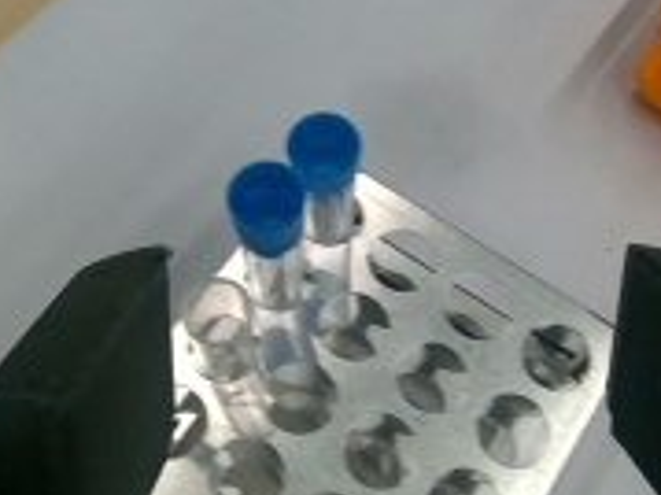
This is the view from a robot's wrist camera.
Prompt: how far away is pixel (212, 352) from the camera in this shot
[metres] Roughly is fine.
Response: 0.20 m

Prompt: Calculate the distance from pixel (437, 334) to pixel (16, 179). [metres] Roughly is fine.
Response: 0.18 m

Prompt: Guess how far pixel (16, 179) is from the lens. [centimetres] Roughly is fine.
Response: 30 cm

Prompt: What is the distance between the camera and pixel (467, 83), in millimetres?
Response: 334 mm

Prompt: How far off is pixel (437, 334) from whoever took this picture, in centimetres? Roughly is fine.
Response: 21 cm

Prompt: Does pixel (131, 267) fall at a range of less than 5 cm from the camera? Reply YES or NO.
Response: NO

